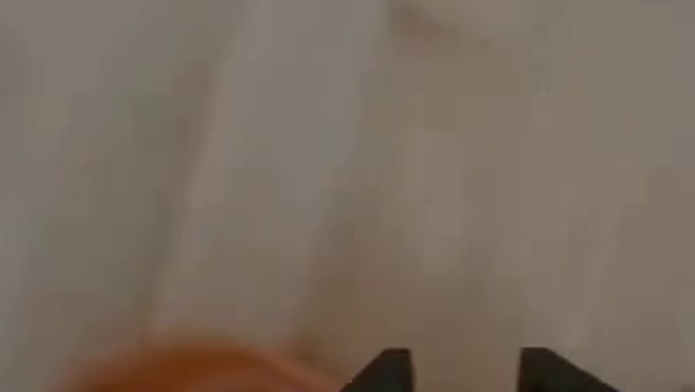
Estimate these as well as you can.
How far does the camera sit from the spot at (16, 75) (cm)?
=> 24.0 cm
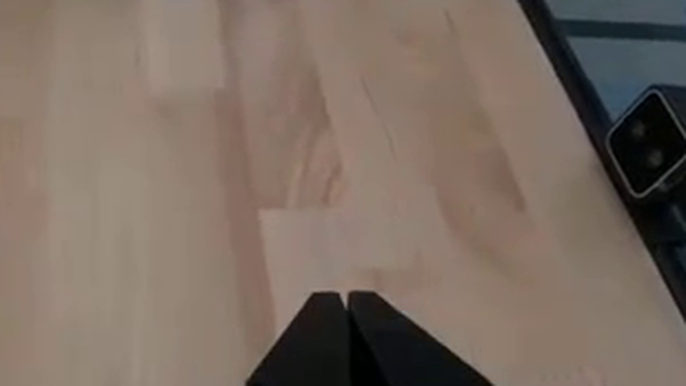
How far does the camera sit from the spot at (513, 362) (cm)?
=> 31.7 cm
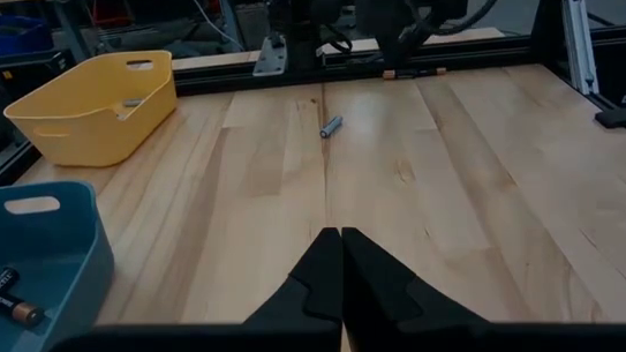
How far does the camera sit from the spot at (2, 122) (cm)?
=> 223.8 cm
